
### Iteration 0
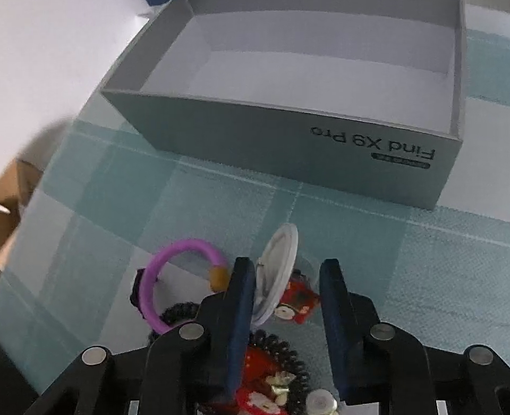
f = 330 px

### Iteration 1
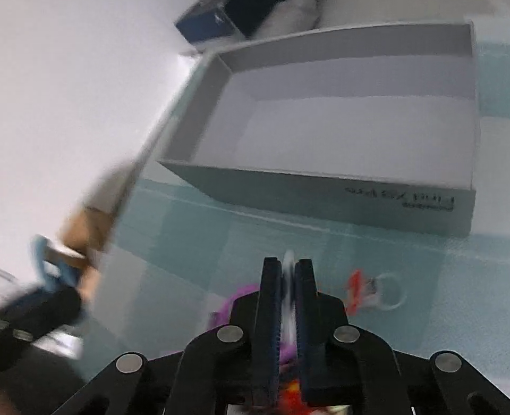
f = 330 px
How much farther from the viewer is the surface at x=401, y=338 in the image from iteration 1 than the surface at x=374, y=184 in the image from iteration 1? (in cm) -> 2.3
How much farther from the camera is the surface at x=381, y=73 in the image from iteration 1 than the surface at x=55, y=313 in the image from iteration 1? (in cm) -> 4.8
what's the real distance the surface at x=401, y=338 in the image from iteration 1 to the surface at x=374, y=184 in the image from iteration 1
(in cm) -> 8.3
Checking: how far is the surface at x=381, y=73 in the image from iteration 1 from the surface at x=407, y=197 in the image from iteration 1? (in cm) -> 10.2
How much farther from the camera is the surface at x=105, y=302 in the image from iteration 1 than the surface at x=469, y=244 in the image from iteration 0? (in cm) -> 14.7
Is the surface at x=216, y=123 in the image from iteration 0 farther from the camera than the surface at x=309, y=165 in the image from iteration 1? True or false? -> false
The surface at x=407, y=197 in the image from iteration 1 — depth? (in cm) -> 12.0
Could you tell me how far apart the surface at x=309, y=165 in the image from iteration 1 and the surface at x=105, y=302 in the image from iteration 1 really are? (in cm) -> 22.1
